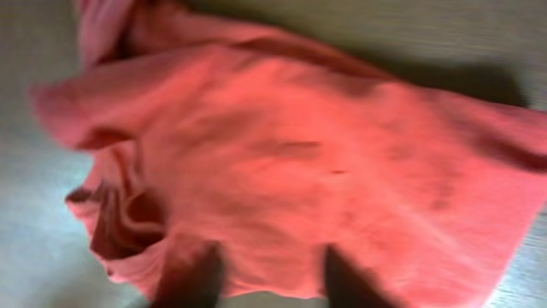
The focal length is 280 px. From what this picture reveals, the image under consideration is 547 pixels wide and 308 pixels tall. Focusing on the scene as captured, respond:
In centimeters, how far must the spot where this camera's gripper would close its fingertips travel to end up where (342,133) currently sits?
10.3

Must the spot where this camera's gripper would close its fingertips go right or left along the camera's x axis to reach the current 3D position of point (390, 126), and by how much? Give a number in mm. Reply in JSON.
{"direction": "right", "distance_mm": 73}

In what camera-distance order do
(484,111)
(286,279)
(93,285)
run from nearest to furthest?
1. (484,111)
2. (286,279)
3. (93,285)

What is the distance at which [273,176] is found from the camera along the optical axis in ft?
0.623

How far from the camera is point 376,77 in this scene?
7.16 inches

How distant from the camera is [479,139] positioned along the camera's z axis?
166 millimetres

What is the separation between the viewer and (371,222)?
199 millimetres

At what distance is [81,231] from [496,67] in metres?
0.383

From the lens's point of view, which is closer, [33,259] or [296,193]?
[296,193]

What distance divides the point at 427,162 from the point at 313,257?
10.6cm

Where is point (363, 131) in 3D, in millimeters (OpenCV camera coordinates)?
(58, -13, 172)

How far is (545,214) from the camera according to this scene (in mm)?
200

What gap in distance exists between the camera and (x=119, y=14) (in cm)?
18.5

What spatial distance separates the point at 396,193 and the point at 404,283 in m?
0.083

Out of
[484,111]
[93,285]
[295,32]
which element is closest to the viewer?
[484,111]

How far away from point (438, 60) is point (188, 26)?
161 millimetres

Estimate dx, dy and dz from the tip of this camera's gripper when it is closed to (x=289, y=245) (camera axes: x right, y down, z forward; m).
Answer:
(0.014, 0.034, 0.113)

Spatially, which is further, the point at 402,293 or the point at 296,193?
the point at 402,293

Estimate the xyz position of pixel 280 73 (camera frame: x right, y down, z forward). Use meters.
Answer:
(0.006, -0.048, 0.165)

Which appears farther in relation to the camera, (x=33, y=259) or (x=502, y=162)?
(x=33, y=259)

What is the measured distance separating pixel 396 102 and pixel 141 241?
20.1cm

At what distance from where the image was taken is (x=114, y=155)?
0.198 metres

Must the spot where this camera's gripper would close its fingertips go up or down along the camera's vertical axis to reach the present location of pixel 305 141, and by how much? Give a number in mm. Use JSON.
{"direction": "up", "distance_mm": 42}

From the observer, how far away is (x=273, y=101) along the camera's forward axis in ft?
0.569

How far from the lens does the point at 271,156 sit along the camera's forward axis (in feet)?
0.607

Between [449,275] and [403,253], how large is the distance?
0.130 feet

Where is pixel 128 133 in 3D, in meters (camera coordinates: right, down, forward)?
(-0.098, -0.014, 0.190)
